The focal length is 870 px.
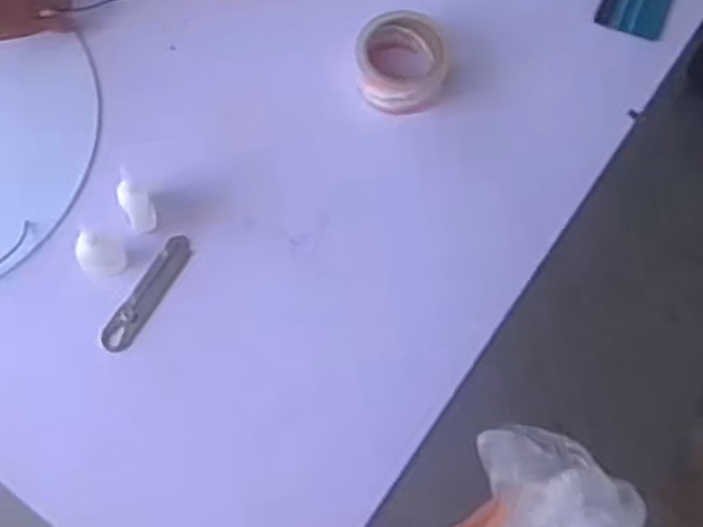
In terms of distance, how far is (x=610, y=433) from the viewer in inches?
32.19

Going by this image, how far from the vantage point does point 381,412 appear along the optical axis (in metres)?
0.858

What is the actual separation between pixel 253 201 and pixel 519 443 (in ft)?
1.690

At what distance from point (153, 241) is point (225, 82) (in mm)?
186

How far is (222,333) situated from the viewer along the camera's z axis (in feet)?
2.848

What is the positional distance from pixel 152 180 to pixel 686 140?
1.797ft

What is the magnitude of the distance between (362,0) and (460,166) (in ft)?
0.701

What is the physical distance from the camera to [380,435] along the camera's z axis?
2.796ft

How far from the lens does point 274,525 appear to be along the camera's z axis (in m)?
0.825

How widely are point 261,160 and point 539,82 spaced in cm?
29.9

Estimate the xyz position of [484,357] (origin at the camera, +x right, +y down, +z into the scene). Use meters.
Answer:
(0.125, 0.089, 0.849)

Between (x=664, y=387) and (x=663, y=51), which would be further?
(x=663, y=51)

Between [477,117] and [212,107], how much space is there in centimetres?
27.5

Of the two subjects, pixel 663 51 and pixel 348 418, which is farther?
pixel 663 51

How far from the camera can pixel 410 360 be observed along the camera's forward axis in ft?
2.829

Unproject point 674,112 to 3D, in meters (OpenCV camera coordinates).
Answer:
(0.334, -0.158, 0.924)

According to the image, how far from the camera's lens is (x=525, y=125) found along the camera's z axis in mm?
899

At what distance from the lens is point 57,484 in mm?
797

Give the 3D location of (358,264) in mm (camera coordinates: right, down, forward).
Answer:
(7, 0, 882)

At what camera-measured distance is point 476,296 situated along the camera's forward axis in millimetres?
862

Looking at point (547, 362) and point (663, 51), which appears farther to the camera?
point (663, 51)
